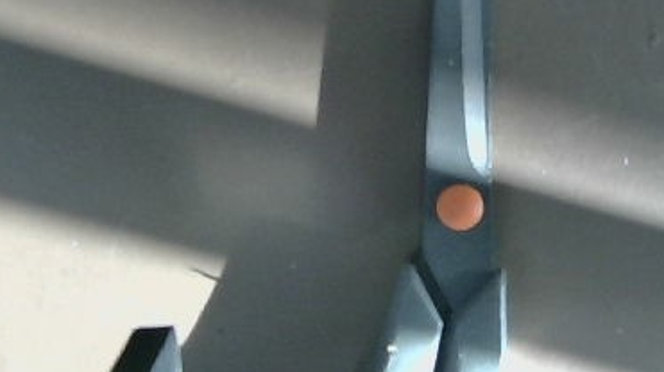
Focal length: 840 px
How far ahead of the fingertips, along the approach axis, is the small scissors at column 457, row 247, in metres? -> 0.023
